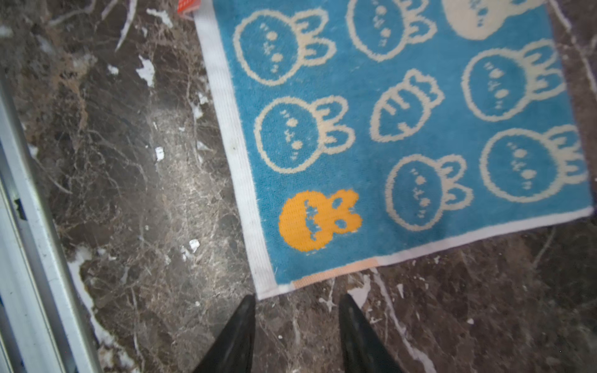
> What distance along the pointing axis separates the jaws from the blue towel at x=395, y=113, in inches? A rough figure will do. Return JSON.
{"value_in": 4}
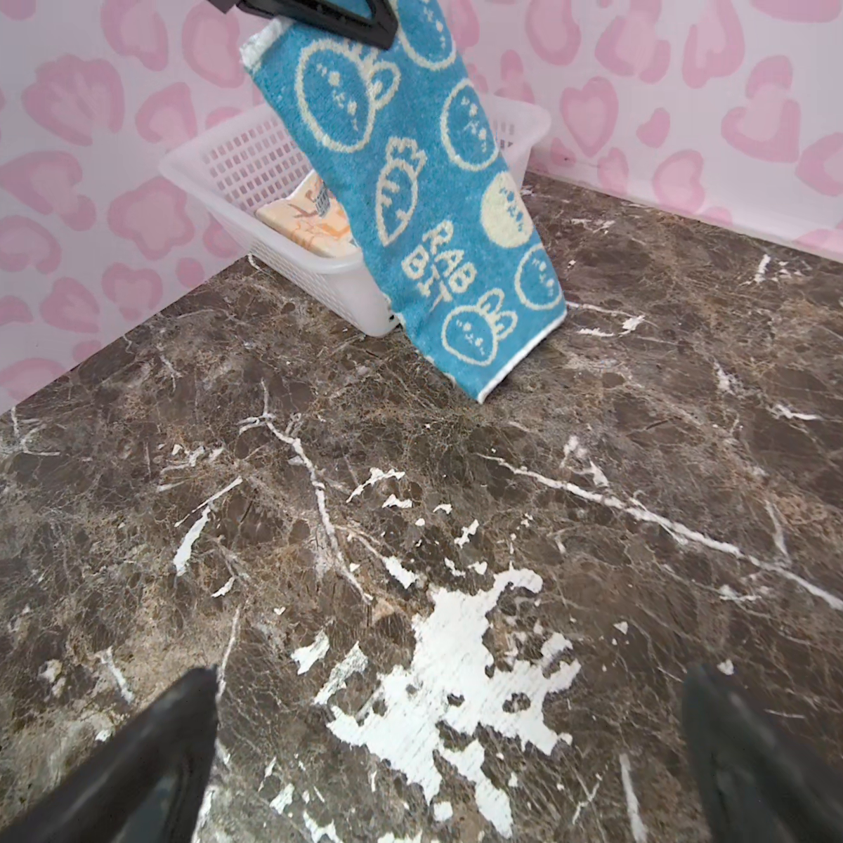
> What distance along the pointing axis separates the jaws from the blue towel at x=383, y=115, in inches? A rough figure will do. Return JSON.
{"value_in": 10}
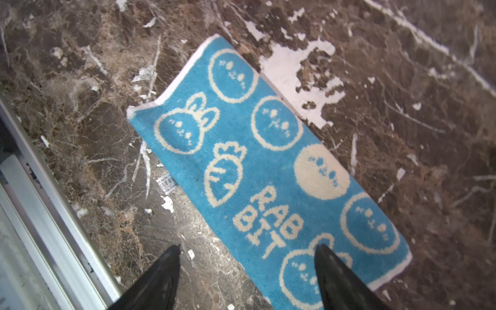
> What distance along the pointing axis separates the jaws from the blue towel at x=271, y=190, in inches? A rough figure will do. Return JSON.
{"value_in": 3}
